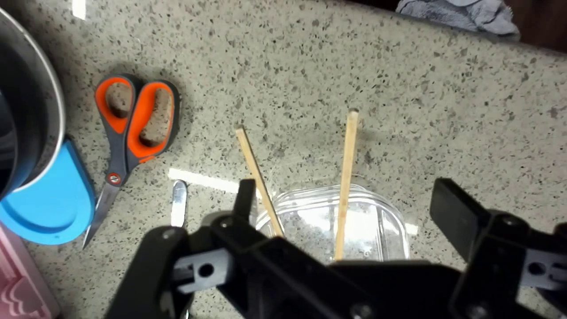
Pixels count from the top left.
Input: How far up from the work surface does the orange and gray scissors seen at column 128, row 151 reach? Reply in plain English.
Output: I'd say 1.7 cm.
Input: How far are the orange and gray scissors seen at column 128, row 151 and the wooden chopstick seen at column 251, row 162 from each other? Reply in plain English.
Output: I'd say 11.3 cm.
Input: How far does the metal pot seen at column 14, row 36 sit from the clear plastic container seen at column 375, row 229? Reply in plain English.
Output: Approximately 35.0 cm.
